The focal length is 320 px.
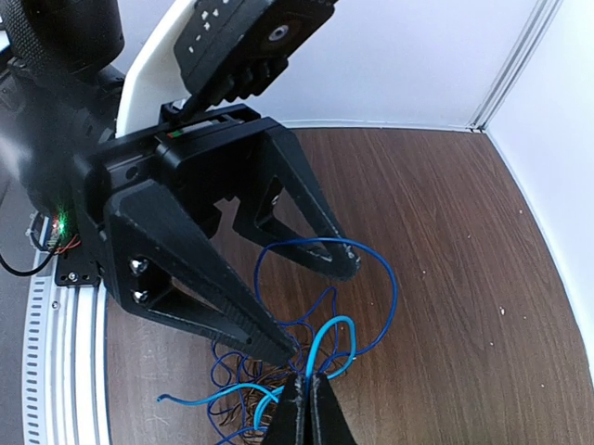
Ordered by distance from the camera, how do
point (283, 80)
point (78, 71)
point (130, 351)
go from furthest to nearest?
point (283, 80), point (130, 351), point (78, 71)

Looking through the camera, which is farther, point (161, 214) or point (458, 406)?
point (458, 406)

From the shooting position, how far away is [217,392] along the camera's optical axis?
0.295 metres

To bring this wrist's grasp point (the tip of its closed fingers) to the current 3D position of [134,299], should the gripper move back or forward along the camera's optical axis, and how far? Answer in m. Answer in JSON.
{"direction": "forward", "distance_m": 0.022}

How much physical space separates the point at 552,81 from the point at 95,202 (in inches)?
26.74

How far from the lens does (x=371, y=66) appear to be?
490mm

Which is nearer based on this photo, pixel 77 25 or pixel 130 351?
pixel 77 25

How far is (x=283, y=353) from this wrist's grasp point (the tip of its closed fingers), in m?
0.015

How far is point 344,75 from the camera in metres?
0.499

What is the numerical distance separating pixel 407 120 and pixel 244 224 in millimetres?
554

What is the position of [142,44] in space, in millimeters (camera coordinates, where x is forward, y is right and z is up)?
(380, -239, 264)

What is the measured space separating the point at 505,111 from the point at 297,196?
0.644m

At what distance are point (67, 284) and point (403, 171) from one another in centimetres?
51.9

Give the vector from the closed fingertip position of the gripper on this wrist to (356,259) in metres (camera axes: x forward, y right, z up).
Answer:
(0.054, 0.024, 0.036)

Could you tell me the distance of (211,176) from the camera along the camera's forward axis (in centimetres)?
13.5

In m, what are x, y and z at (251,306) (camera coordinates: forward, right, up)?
(0.099, -0.016, -0.028)

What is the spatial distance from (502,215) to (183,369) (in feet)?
1.768

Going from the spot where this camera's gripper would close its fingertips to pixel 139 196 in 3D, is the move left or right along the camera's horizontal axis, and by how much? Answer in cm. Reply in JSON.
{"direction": "left", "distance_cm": 5.2}

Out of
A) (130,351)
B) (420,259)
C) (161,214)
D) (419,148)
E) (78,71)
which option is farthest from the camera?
(419,148)

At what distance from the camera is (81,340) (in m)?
0.295

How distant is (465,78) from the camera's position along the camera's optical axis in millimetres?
530

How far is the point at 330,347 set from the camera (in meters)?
0.336

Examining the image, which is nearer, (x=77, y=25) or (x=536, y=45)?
(x=77, y=25)

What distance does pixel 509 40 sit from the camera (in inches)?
17.69

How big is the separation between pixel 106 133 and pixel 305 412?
13.4cm

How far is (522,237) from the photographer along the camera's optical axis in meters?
0.455

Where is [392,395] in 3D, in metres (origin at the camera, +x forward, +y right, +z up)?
(0.313, 0.104, -0.200)
